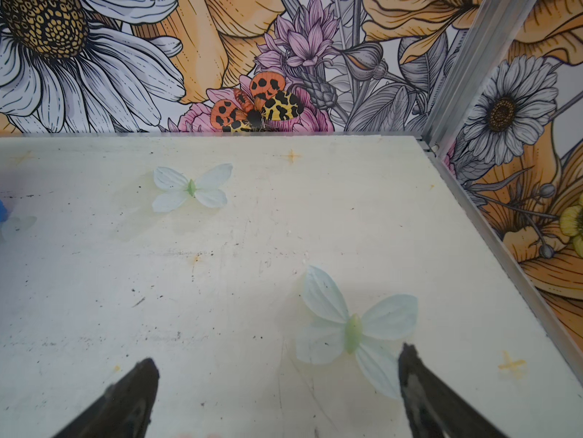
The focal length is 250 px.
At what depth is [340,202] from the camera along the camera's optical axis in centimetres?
30.1

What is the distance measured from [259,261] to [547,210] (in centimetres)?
32.1

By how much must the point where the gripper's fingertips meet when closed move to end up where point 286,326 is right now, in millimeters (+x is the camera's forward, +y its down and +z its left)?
(111, 31, -1)

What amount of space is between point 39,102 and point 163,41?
8.89 inches

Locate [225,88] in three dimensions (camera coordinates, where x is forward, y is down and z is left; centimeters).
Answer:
(37.6, -18.5, 10.2)

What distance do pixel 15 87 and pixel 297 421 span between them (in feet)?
1.80

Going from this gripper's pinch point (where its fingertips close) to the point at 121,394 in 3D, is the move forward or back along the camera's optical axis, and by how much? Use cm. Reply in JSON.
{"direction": "back", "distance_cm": 2.2}

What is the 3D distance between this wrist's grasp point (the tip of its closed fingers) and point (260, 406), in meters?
0.10

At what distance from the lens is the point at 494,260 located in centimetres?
26.0

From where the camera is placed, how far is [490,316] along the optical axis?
22.1cm

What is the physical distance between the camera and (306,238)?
0.26 meters

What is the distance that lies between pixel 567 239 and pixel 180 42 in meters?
0.50

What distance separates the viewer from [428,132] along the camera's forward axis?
43.1cm

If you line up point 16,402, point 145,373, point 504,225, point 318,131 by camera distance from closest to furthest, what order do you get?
point 145,373, point 16,402, point 504,225, point 318,131

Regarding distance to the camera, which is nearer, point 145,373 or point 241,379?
point 145,373

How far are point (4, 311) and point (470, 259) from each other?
17.25 inches

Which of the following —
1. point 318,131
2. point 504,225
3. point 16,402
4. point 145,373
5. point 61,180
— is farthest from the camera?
point 318,131

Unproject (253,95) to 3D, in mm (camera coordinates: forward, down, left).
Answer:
(387, -179, 60)

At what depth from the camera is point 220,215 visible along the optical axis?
0.909ft

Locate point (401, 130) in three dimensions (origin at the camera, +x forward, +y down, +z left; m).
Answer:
(0.449, -0.145, -0.192)

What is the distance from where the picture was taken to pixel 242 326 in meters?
0.20

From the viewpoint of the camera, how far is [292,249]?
0.25m

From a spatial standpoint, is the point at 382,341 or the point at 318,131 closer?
the point at 382,341

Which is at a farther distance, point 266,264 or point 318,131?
point 318,131

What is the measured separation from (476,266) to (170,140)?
418mm

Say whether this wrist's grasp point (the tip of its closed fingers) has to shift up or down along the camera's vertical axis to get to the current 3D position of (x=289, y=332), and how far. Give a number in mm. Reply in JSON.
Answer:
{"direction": "down", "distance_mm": 34}

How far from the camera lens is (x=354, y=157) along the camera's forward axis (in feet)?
1.18
